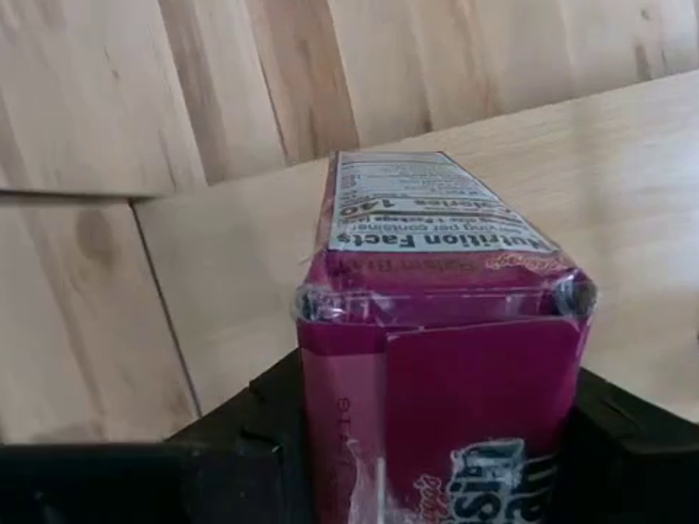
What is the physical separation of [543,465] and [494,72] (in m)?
0.258

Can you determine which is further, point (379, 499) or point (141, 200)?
point (141, 200)

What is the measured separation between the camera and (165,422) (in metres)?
0.280

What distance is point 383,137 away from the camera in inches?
10.81

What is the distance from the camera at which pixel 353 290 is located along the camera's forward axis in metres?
0.062

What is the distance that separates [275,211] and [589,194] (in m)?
0.163

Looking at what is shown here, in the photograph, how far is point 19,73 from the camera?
0.254 m

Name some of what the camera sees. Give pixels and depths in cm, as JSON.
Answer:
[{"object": "pink box", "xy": [441, 335], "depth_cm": 6.1}]

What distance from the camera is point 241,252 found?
0.231 metres

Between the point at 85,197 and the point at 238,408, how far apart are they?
24.1 centimetres

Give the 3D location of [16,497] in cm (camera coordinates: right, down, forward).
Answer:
(-2.5, 1.8, 3.7)

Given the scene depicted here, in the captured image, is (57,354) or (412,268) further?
(57,354)

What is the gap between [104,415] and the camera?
0.908ft

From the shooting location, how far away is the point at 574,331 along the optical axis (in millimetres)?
61

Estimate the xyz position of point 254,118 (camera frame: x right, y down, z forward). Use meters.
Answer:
(-0.053, -0.080, 0.267)

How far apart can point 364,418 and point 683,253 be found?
262 mm

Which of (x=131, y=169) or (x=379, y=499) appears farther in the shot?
(x=131, y=169)

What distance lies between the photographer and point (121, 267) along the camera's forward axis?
10.60 inches
